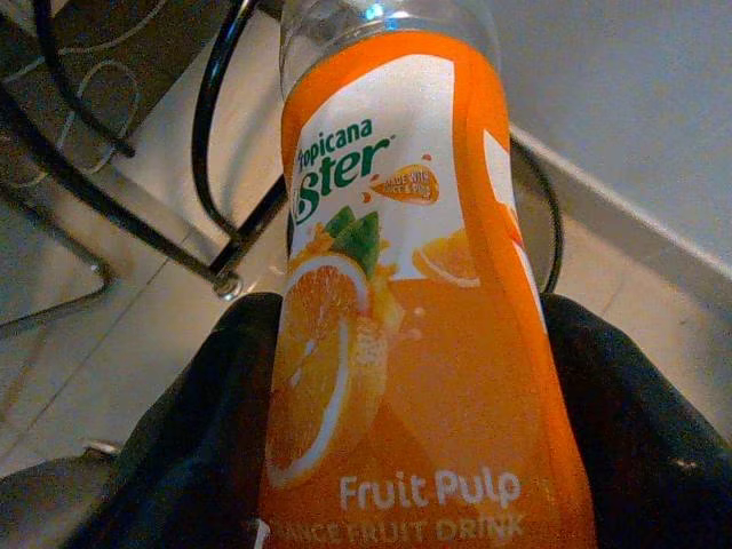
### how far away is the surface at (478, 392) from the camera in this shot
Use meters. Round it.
0.06 m.

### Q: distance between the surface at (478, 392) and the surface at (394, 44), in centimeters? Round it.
7 cm.

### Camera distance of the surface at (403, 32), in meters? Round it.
0.09 m.

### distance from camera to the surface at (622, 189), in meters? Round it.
0.55 m.

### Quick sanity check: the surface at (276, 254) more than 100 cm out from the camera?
No.

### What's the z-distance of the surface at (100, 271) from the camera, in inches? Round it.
27 in.

